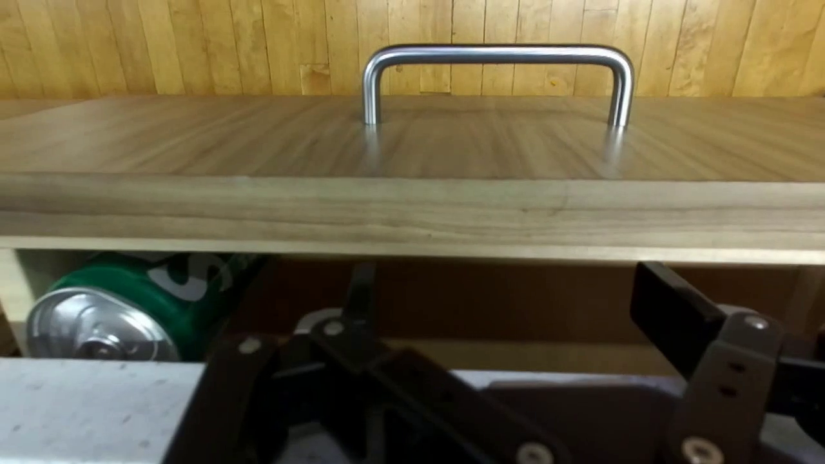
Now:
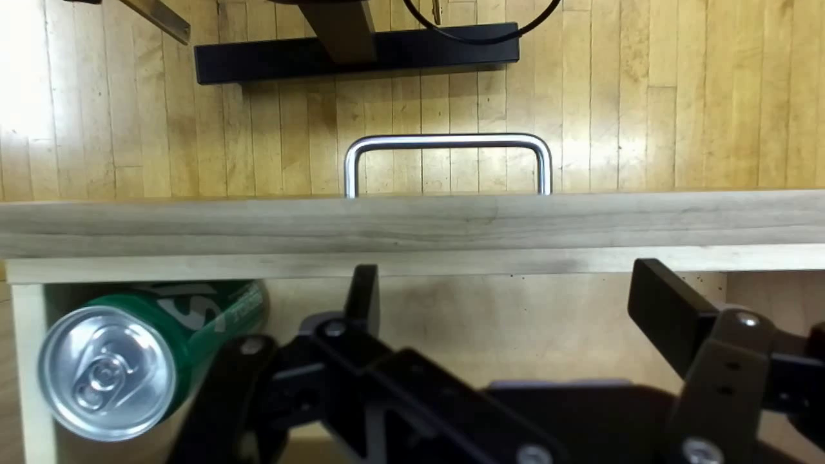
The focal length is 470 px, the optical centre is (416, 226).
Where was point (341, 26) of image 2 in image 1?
out of view
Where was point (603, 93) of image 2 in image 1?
out of view
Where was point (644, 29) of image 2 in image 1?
out of view
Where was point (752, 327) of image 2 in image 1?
on the gripper
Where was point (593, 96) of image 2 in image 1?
out of view
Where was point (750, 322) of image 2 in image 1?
on the gripper
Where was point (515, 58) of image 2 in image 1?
out of view
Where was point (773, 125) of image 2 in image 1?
out of view
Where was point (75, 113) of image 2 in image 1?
out of view
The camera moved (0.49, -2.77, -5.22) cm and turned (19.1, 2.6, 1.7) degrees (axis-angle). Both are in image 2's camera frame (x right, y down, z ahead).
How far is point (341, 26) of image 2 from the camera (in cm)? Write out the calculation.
In image 1: out of view, so can't triangulate
Depth by eye: about 67.8 cm
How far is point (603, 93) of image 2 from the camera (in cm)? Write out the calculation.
In image 1: out of view, so can't triangulate
Depth by eye: about 95.9 cm
